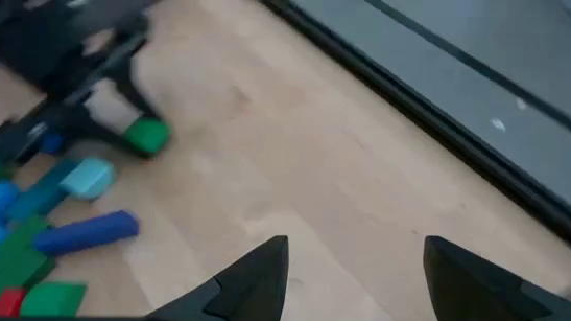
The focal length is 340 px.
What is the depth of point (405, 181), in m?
0.322
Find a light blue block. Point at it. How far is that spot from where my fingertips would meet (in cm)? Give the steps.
Where the fingertips would meet: at (358, 248), depth ≈ 10.9 cm
Light blue block: at (88, 179), depth ≈ 31.1 cm
Forward = object depth − fingertip depth = 31.1 − 10.9 = 20.2 cm
Right of the fingertips ≈ -23.0 cm
Down from the fingertips ≈ -2.9 cm
Total distance = √(forward² + right² + down²) = √(20.2² + (-23.0)² + (-2.9)²) = 30.7 cm
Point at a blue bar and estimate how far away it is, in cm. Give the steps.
Pixel: (87, 232)
Edge pixels: (83, 220), (90, 247)
Size in the image = √((90 − 83)² + (247 − 220)²) = 28 px
True size ≈ 2.3 cm
Distance = focal length × true size ÷ size in the image = 340 × 2.3 ÷ 28 = 27.9 cm
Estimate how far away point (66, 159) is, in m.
0.327
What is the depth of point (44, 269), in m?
0.279
